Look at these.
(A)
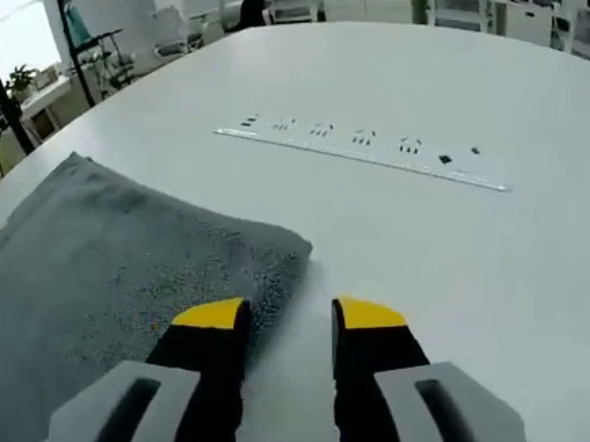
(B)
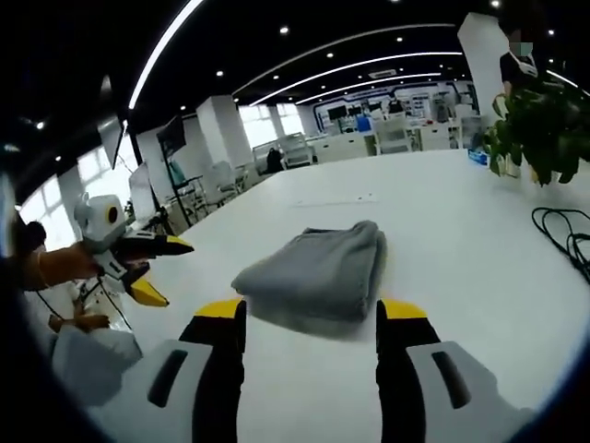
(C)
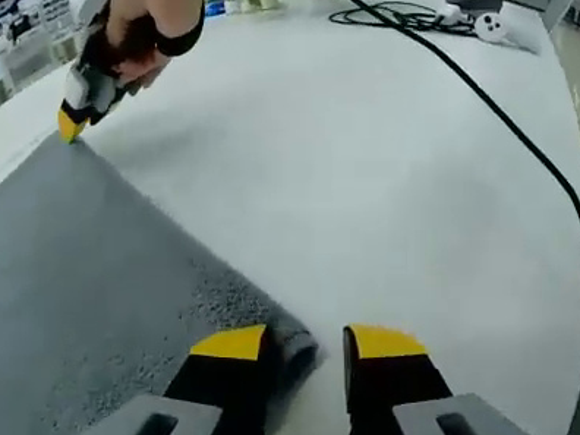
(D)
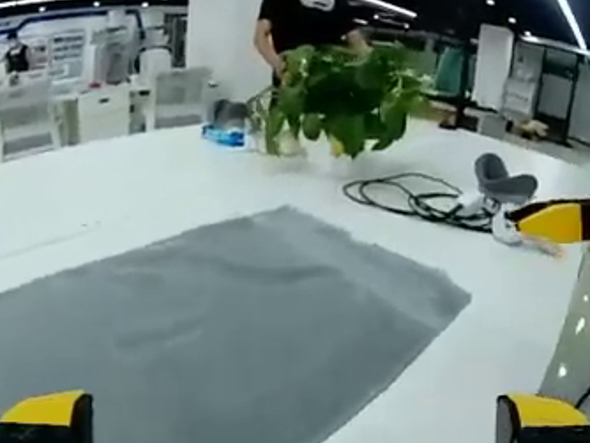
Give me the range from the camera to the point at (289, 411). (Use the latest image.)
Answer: 0.266 meters
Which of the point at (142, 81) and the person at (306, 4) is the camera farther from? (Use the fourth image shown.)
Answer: the point at (142, 81)
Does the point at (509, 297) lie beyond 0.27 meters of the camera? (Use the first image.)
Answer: no
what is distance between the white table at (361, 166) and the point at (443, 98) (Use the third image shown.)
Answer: 0.141 meters
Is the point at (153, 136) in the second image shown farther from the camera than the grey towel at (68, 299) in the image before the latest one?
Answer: yes
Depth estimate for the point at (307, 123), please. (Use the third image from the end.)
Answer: 5.823 meters
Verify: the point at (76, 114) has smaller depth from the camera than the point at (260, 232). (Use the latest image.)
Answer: no
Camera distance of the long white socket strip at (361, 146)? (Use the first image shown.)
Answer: 0.233 meters
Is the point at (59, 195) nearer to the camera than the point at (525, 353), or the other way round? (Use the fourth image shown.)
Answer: the point at (525, 353)
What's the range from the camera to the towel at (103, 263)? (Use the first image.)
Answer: 0.181 meters
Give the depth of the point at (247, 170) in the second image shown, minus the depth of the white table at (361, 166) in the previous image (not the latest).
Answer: 3.329 meters
